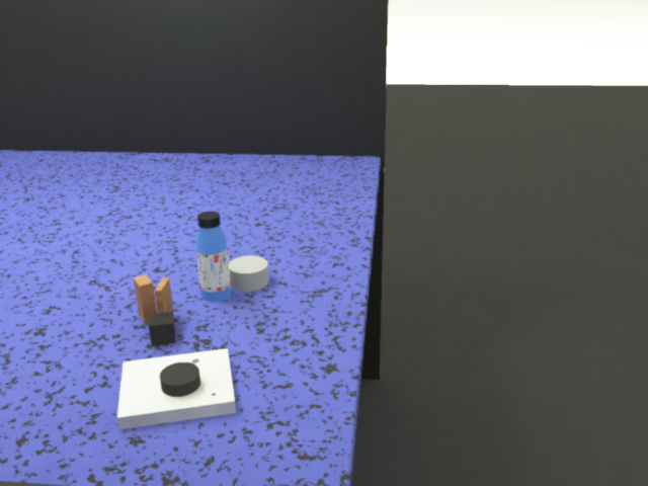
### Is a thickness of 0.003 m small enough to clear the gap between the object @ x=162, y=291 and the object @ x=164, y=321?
yep

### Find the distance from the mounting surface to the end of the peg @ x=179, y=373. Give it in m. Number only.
0.015

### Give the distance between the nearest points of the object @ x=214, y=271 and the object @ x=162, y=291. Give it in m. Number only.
0.054

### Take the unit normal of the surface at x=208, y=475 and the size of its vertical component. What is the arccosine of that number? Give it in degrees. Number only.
0

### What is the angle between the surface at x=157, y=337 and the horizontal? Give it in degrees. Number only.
90

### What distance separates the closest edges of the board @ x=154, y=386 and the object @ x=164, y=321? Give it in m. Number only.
0.051

